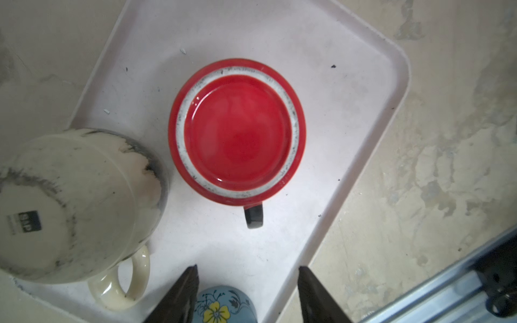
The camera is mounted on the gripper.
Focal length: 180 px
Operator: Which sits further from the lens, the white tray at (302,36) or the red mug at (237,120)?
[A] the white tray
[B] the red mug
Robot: [A]
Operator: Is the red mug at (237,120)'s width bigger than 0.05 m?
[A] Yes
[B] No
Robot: [A]
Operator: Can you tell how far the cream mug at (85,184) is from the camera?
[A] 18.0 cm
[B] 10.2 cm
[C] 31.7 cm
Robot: [B]
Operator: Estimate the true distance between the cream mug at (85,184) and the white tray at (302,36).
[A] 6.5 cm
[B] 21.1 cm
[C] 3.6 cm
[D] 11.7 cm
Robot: [B]
